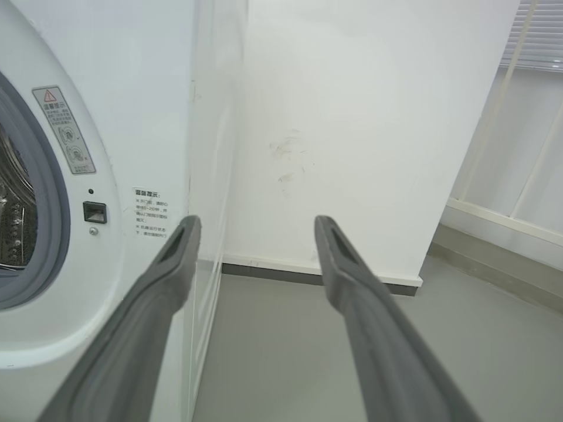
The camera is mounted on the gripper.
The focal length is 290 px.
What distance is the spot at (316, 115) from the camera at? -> 32.8 inches
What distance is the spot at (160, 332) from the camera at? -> 2.8 inches
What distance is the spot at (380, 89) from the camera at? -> 32.1 inches
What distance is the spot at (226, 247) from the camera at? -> 38.9 inches
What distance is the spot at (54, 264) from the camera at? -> 12.0 inches
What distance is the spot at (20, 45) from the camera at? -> 8.5 inches
